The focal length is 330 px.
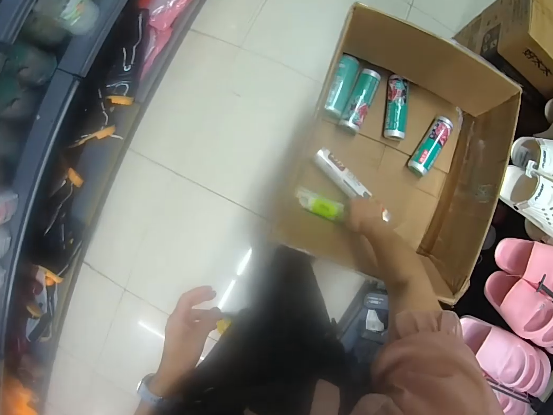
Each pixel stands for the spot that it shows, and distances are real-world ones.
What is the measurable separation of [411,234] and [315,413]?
2.423 ft

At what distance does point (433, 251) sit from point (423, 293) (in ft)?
1.496

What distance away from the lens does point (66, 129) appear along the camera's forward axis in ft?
3.194

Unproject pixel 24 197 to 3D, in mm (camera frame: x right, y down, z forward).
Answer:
(-802, -35, 818)

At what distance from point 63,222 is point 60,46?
0.718 m

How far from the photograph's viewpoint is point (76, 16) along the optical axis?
2.225 ft

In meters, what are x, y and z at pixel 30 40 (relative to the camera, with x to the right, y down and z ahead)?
(-0.664, -0.481, 0.626)

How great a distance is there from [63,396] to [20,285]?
0.873 meters

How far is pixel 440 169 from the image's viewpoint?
81.6 cm

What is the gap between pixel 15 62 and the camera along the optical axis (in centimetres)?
60.8

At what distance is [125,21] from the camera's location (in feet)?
3.143

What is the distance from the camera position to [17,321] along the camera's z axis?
3.335ft

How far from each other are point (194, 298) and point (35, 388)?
1.638m

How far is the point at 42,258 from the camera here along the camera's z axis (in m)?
1.086

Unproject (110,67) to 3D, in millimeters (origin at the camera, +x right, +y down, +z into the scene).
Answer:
(-589, -521, 998)

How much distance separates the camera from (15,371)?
1030 mm

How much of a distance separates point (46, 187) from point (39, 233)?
205 mm

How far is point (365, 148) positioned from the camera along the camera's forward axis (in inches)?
32.54
